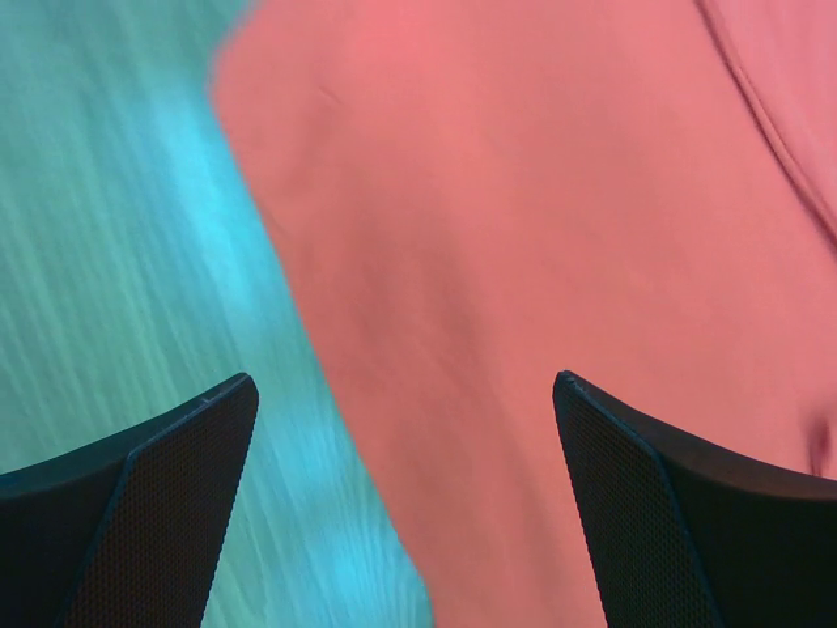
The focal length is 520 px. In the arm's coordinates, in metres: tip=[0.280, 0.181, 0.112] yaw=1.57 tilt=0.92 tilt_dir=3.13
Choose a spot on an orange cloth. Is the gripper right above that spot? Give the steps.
Orange cloth: at (510, 192)
Where the gripper would land: (406, 368)
Gap right in the picture ~ 0.052 m
Gap up in the picture ~ 0.083 m
Picture right, in the arm's axes = (cos(yaw), sin(yaw)) = (cos(1.57), sin(1.57)) = (0.001, 1.000)
Picture up, in the arm's axes = (-sin(yaw), cos(yaw)) = (-1.000, 0.001)
Move = gap right * picture right + gap up * picture up = 0.052 * (0.001, 1.000) + 0.083 * (-1.000, 0.001) = (-0.083, 0.052) m
Target = tip + move = (0.280, 0.181) + (-0.083, 0.052) = (0.197, 0.233) m
Length of the move = sqrt((-0.083)**2 + 0.052**2) = 0.098 m
Lined up (within 0.02 m)? 0.098 >= 0.02, so no
